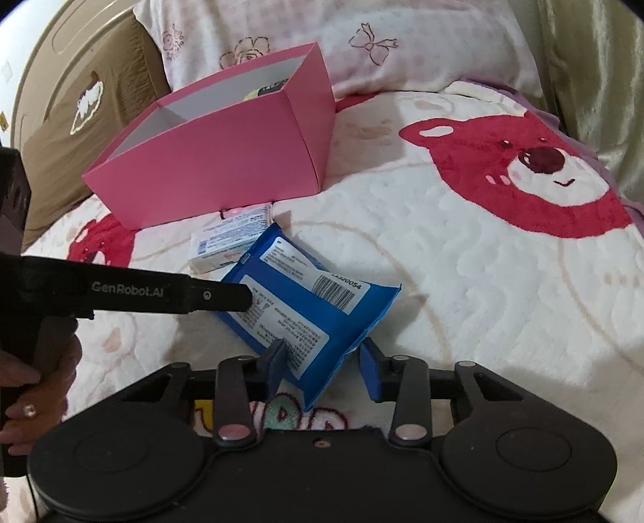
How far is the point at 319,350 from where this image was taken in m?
0.151

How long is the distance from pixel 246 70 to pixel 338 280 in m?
0.361

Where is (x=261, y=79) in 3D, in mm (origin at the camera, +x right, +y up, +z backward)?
(-84, 282, -350)

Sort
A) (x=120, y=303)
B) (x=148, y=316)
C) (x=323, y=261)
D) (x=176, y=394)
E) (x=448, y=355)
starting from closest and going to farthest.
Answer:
(x=176, y=394)
(x=120, y=303)
(x=448, y=355)
(x=323, y=261)
(x=148, y=316)

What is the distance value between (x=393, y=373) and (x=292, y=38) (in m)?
0.504

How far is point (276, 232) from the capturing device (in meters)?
0.227

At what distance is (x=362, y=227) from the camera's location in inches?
8.94

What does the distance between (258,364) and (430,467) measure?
70 mm

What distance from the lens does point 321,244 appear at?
0.229m

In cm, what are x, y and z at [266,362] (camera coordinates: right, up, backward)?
(-2.0, -3.0, -10.4)

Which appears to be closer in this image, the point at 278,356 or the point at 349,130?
the point at 278,356

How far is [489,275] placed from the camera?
171 millimetres

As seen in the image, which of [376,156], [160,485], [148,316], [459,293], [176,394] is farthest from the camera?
[376,156]

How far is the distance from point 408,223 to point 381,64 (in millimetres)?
304

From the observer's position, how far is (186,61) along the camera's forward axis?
397 mm

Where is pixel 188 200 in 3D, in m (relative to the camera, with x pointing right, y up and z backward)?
(-0.144, 0.084, -0.296)

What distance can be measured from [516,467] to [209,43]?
60.2cm

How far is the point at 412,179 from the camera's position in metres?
0.244

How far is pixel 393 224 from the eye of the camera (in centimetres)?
22.1

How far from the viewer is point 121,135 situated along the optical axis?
0.325 m

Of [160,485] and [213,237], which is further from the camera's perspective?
[213,237]

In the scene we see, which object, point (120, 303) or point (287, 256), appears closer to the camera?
point (120, 303)

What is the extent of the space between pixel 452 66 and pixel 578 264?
340 mm
